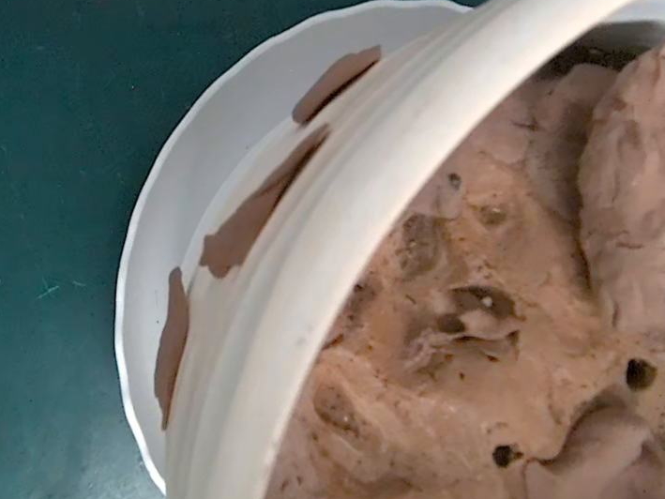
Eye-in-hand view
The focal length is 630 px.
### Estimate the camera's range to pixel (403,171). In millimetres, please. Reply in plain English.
Pixel (403,171) has a depth from the camera of 70 millimetres.

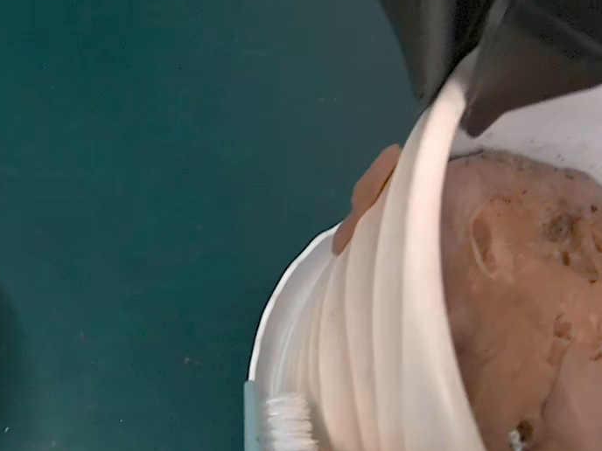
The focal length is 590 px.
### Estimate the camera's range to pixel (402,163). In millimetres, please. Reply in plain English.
Pixel (402,163) has a depth from the camera of 151 millimetres.

